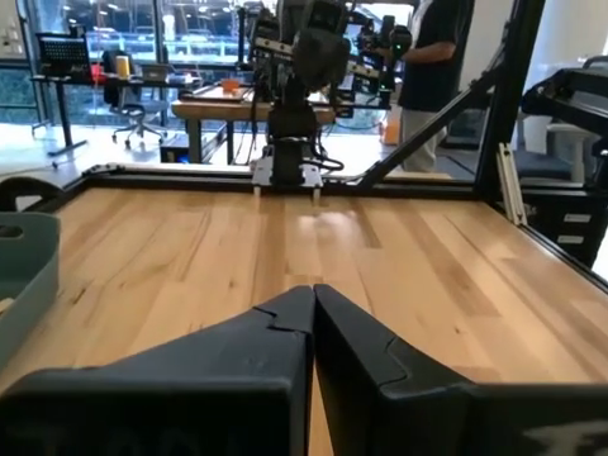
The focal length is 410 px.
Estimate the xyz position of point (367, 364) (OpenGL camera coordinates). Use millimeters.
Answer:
(10, -21, -65)

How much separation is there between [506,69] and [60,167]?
3.75 metres

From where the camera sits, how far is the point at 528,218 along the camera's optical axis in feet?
2.60

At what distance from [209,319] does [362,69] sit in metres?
0.39

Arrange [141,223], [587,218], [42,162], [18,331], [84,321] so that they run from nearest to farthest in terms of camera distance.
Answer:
[18,331], [84,321], [141,223], [587,218], [42,162]

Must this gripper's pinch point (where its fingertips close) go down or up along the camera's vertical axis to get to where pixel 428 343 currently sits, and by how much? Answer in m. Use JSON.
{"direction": "down", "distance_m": 0.084}

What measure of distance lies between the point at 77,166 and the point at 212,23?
6.402 feet

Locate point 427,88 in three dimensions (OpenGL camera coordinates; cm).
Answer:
(64.3, 73.6, -221.6)

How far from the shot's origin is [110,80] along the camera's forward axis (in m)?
4.00

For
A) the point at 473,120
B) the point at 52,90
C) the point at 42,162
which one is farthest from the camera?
the point at 473,120

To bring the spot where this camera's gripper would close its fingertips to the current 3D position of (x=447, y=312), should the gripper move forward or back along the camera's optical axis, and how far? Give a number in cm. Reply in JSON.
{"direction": "forward", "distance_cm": 31.9}

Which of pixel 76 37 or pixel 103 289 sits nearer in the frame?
pixel 103 289

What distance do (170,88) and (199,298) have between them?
13.735ft

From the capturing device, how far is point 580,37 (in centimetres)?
383.3

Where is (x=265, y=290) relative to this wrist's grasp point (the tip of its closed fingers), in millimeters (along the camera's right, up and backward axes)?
(-44, -48, -333)

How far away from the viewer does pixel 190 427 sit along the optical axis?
0.04 metres

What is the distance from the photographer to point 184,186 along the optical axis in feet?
2.43

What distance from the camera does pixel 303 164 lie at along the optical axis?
0.76 m

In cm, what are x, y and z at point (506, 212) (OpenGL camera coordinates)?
(33.9, 2.7, -71.9)

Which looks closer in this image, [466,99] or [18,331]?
[18,331]

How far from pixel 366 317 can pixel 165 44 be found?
4688 millimetres

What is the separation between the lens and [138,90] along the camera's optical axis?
427.7 cm

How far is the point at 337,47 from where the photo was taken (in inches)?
19.17

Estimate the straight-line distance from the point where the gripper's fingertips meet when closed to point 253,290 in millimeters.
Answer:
339

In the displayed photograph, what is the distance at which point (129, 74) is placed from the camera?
4.08 meters

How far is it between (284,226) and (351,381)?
54.6 centimetres

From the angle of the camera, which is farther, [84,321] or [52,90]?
[52,90]
